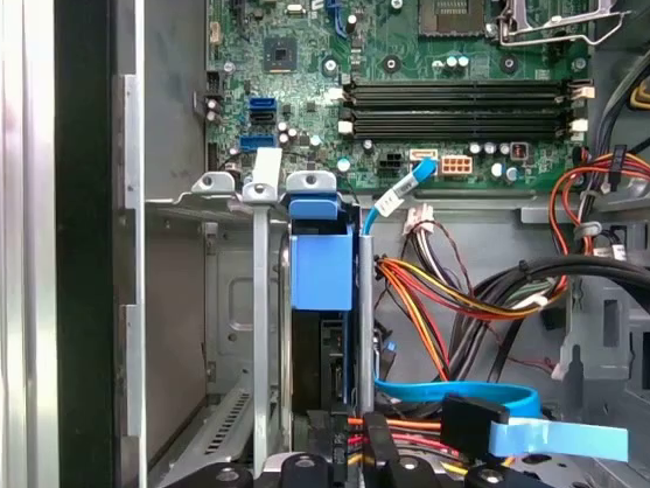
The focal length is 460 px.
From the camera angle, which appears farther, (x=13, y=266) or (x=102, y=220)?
(x=13, y=266)

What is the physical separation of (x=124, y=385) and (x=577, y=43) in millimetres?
319

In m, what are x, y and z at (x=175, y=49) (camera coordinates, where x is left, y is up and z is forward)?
(0.083, 0.108, 0.257)

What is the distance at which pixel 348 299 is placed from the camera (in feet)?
0.529

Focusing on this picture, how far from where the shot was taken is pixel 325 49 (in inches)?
11.84

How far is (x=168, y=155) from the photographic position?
247 millimetres

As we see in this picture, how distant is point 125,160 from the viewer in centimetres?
15.3

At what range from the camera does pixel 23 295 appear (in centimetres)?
32.6

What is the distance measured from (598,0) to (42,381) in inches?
17.40

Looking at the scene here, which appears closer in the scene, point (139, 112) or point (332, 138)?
point (139, 112)

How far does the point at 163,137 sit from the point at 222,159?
65 mm

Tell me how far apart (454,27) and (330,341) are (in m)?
0.232

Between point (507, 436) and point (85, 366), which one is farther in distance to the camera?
point (85, 366)

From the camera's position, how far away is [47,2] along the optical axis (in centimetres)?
32.5

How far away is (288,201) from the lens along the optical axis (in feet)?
0.538

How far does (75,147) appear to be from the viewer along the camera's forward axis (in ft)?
0.481

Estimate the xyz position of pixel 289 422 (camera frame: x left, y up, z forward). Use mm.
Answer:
(13, -65, 166)
